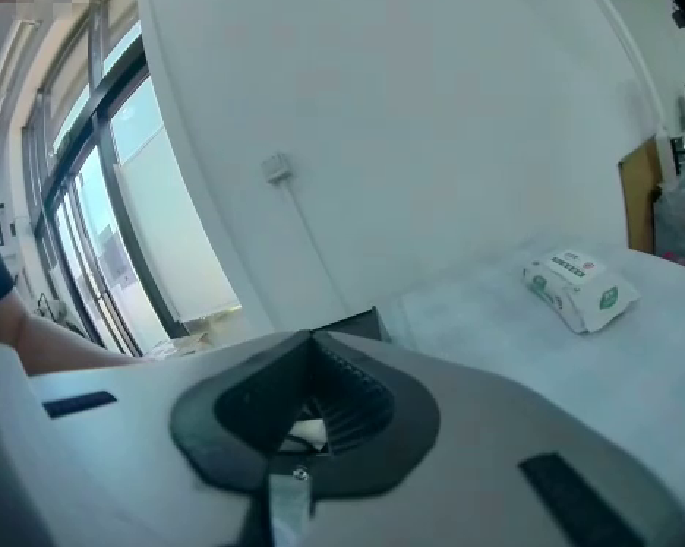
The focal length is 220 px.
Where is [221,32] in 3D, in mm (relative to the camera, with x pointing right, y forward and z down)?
(-462, 470, -933)

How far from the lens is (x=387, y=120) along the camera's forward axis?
1.939 feet

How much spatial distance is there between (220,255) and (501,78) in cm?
122.9

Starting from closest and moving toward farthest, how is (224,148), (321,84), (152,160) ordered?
1. (321,84)
2. (224,148)
3. (152,160)

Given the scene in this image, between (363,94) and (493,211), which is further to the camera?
(493,211)

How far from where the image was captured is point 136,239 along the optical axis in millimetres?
1174

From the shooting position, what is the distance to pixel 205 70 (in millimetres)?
533

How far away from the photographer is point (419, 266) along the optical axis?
0.743 meters

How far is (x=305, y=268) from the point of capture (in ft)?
2.552

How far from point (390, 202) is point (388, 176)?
8.4 centimetres

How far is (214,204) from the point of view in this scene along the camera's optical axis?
2.351 ft

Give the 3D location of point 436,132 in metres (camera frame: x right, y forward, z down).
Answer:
(0.314, 0.592, -0.432)

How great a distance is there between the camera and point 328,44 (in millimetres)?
501

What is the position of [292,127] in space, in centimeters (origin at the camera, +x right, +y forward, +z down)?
(-16.1, 61.6, -47.8)

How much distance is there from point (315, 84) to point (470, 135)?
0.544 metres

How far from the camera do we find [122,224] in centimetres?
110.2

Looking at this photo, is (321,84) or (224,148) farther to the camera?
(224,148)

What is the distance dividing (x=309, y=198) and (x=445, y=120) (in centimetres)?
51.9

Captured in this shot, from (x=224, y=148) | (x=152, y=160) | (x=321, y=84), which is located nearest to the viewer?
(x=321, y=84)

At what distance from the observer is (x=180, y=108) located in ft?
1.933

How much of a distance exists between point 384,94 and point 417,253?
536mm

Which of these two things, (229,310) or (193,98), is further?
(229,310)

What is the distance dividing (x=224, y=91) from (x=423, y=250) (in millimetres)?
928
